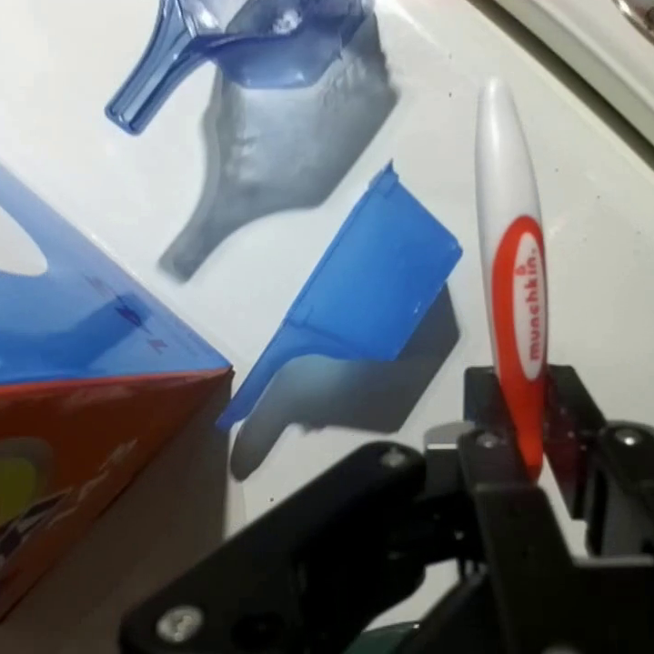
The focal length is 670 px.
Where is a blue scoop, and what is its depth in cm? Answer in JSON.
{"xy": [375, 284], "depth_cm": 26.3}
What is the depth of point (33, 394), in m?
0.142
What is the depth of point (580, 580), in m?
0.086
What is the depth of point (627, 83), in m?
0.336
